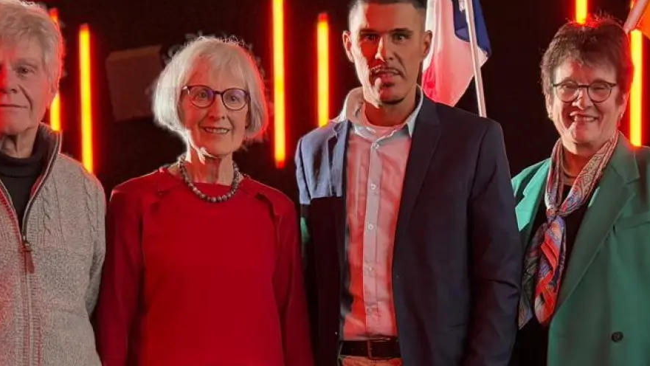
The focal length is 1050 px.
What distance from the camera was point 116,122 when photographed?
26.6 ft

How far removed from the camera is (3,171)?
2.09m

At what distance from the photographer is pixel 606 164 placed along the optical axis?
2461 millimetres

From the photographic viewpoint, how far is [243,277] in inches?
88.1

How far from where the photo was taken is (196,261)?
2217 millimetres

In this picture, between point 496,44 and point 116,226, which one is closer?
point 116,226

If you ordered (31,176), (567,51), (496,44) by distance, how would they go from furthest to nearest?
(496,44) > (567,51) > (31,176)

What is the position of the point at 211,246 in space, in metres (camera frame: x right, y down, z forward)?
(-0.24, 0.14, 2.24)

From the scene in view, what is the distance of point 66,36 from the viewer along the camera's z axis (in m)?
8.37

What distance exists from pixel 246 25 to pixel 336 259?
17.7 feet

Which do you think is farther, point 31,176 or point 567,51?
point 567,51

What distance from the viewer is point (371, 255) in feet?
7.48

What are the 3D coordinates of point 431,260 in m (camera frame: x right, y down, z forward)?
(0.23, 0.16, 2.22)

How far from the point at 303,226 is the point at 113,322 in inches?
20.2

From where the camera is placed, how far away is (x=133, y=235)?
2.25m

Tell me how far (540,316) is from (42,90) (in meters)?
1.20

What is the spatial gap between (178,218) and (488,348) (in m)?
0.71

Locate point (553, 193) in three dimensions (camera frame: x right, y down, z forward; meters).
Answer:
(0.56, 0.03, 2.54)

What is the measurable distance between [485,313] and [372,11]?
72cm

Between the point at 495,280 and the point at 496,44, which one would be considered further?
the point at 496,44

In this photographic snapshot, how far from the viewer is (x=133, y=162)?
26.4 feet

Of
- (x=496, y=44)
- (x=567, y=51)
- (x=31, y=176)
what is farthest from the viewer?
(x=496, y=44)

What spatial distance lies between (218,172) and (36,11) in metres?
0.51
